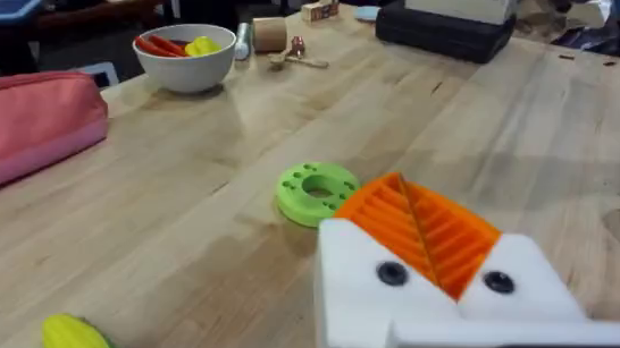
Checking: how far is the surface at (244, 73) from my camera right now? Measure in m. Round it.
Approximately 0.71 m.
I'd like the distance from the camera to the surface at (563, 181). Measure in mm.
479 mm or so.
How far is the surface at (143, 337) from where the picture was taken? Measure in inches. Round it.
I'd estimate 12 in.
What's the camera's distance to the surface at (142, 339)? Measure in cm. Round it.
The camera is 31 cm from the surface at (142, 339).
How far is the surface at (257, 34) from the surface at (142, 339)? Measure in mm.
About 581 mm.
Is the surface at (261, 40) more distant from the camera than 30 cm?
yes
